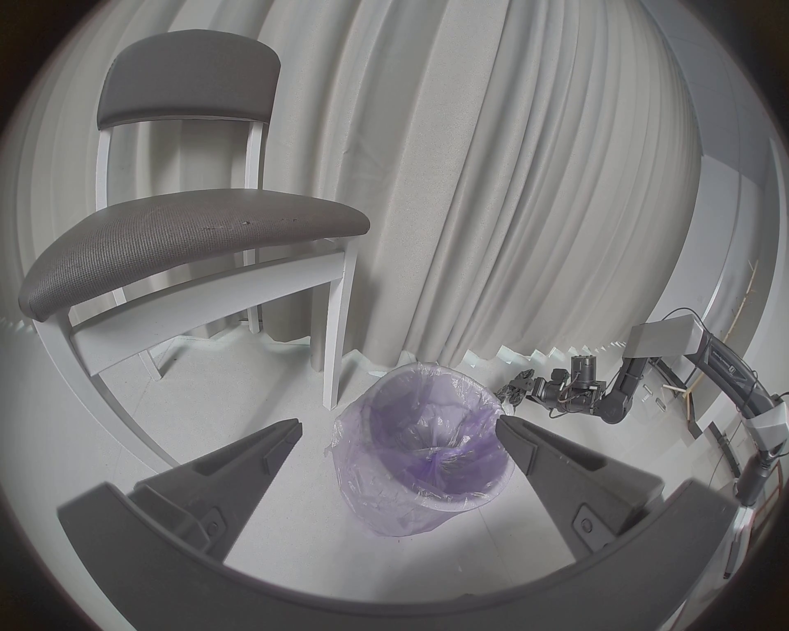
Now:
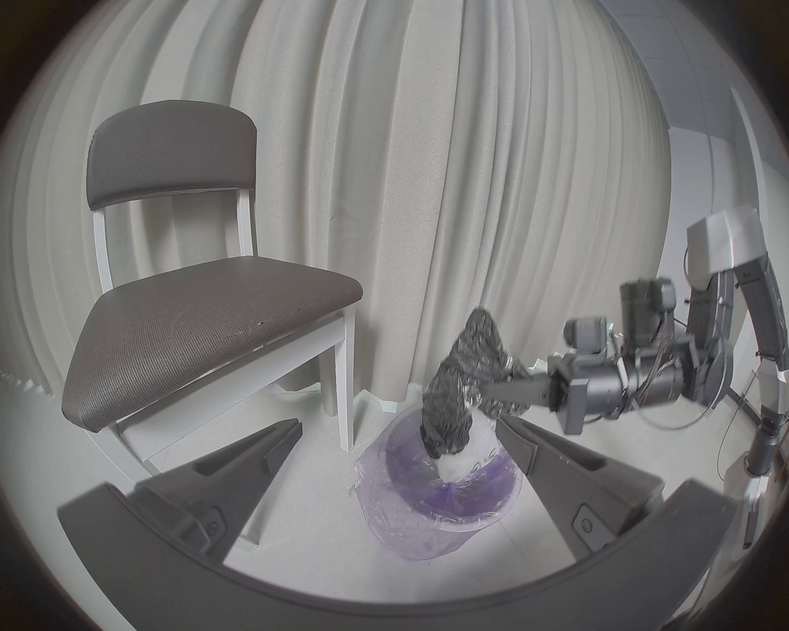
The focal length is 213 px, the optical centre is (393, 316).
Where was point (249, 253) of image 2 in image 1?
[254, 186]
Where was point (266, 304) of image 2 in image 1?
[259, 208]
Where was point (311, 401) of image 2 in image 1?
[298, 355]
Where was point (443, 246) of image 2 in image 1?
[460, 208]
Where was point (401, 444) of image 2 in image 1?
[388, 404]
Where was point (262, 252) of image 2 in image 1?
[268, 185]
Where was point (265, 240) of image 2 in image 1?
[272, 174]
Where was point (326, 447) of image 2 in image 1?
[308, 403]
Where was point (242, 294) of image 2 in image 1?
[235, 202]
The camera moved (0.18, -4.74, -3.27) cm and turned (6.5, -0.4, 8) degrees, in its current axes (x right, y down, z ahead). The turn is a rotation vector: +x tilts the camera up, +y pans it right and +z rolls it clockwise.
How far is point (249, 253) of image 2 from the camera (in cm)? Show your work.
Match in image 1: (254, 186)
Lens distortion: too large to triangulate
Depth by eye ≈ 47.0 cm
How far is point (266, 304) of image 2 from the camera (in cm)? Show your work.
Match in image 1: (259, 208)
Lens distortion: too large to triangulate
Depth by eye ≈ 19.9 cm
